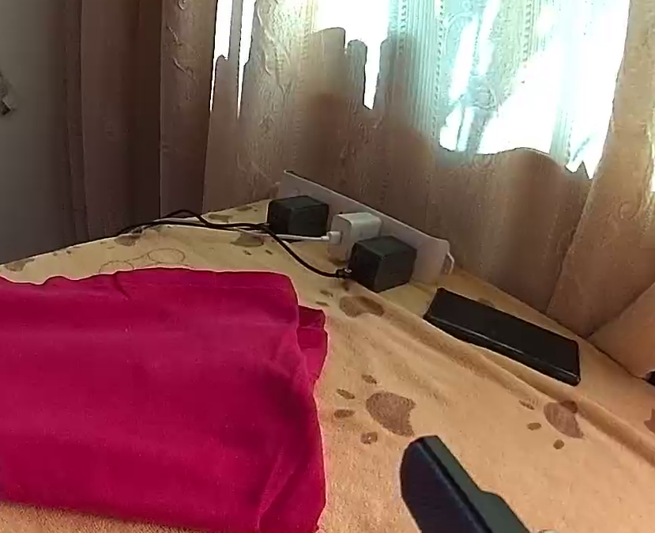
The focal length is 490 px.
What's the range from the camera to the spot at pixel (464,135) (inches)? 20.0 inches
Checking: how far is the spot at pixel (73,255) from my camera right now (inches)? 17.7 inches
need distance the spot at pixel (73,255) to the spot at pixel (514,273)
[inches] 19.3 inches
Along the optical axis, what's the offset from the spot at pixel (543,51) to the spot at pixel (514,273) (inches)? 3.8 inches
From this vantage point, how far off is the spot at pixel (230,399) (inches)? 10.7 inches
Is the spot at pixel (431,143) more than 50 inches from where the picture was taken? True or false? False
